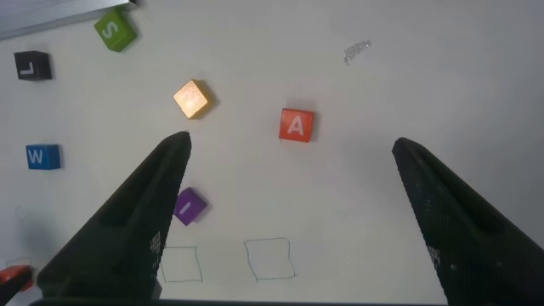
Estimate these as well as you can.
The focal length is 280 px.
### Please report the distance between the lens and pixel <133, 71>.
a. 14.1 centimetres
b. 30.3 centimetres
b

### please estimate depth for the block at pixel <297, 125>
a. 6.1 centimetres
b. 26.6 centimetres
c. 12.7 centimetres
b

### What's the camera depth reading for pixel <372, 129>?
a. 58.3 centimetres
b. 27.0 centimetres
b

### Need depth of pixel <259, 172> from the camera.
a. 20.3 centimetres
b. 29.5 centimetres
b

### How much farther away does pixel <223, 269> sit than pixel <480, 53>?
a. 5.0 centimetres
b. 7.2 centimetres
b

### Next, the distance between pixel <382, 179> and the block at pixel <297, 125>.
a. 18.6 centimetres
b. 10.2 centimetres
b

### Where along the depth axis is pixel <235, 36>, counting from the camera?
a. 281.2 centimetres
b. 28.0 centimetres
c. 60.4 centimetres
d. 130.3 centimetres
b

